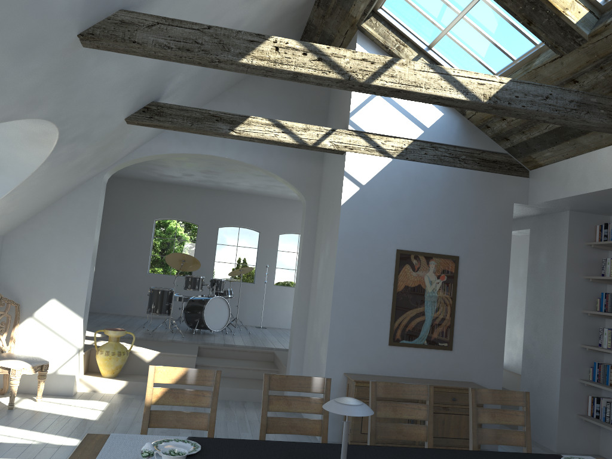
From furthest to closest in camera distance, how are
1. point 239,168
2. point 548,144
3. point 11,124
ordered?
point 239,168 → point 548,144 → point 11,124

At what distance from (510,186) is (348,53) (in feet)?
10.5

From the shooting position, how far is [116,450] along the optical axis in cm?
257

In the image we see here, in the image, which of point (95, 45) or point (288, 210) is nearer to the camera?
point (95, 45)

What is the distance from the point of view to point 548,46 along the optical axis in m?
4.39

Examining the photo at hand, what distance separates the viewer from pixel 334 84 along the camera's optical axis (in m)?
3.90

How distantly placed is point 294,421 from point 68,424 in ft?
9.59

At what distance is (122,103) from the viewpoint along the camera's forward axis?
16.5ft

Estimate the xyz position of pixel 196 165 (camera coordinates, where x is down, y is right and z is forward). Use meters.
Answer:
(-1.12, -1.92, 9.35)

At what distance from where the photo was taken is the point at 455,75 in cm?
395

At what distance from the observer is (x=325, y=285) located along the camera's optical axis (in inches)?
239

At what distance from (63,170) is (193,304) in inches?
174

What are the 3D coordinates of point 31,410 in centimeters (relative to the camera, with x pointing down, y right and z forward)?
(190, -288, 556)

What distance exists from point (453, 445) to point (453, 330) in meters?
1.19

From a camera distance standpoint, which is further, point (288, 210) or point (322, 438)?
point (288, 210)

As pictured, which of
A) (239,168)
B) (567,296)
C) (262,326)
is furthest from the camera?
(262,326)

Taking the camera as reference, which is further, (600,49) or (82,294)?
(82,294)

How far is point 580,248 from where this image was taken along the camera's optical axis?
623cm

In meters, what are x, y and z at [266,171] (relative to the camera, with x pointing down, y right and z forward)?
(-0.76, -0.53, 7.02)

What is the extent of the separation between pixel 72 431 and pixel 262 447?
308 cm

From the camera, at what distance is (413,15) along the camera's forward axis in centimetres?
562

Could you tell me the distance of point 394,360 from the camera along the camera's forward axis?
18.8 feet

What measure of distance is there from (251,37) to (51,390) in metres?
4.91
